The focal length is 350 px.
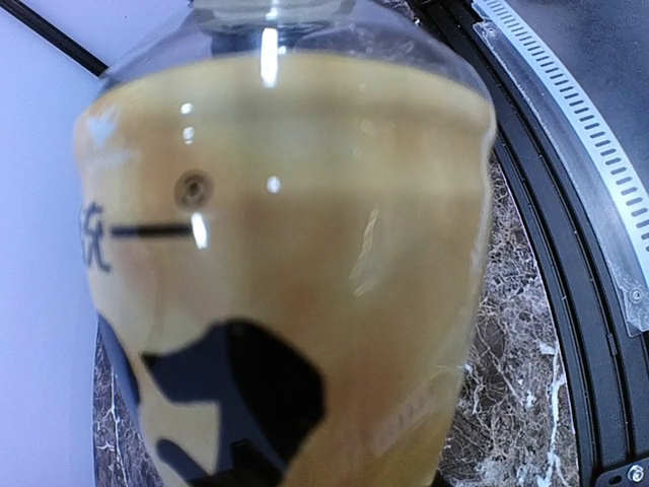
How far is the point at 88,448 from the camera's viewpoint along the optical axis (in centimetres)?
48.0

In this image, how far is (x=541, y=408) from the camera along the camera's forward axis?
208mm

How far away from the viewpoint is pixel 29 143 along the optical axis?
1.798 ft

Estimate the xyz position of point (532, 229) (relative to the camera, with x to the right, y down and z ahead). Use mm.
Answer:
(187, -13, 261)

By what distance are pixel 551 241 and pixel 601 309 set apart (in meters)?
0.073

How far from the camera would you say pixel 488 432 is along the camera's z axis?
22.2cm

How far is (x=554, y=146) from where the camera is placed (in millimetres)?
268

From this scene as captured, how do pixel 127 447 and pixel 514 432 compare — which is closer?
pixel 514 432

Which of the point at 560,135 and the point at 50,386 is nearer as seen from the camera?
the point at 560,135

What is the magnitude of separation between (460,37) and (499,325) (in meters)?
0.359

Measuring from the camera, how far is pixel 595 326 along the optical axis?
0.205 m

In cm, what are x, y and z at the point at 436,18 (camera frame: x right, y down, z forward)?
(17.2, -32.3, 40.5)

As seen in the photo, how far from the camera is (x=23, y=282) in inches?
19.03

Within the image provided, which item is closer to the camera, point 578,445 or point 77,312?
point 578,445

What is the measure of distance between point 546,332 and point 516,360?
33mm

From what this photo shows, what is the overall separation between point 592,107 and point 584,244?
15.1cm

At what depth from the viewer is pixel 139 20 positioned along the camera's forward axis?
664 millimetres

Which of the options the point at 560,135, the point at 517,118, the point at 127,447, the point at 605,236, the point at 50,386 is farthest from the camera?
the point at 50,386

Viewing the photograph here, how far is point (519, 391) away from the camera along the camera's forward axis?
22.2 cm

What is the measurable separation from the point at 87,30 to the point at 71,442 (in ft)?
3.118

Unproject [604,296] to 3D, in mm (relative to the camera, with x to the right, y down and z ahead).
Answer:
(229, 41, 207)

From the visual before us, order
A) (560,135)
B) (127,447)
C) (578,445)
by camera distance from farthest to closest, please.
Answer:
(127,447) → (560,135) → (578,445)

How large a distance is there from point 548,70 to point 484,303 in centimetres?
27.0
